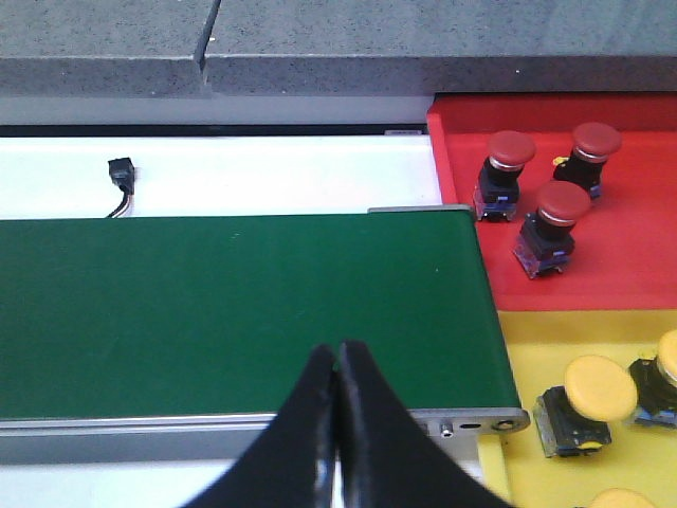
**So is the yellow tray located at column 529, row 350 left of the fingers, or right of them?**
Right.

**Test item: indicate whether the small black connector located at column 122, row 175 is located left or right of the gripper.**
Left.

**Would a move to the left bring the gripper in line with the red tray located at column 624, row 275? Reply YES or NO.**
NO.

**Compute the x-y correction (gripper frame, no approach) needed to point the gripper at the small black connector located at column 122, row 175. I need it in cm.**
Left by 20.5 cm, down by 4.3 cm.

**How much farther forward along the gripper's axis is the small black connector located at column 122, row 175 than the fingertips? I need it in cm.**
About 38.2 cm.

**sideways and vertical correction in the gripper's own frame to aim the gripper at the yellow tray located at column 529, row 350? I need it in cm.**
Right by 13.7 cm, down by 13.8 cm.

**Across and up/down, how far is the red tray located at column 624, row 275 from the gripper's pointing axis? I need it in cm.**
Right by 22.8 cm, down by 10.3 cm.

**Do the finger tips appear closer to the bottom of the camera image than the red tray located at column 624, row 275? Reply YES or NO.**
YES.

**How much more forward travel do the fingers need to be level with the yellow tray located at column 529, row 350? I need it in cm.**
About 23.4 cm.

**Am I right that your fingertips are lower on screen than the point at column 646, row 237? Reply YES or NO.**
YES.

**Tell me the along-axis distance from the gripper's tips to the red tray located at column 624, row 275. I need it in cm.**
About 29.0 cm.

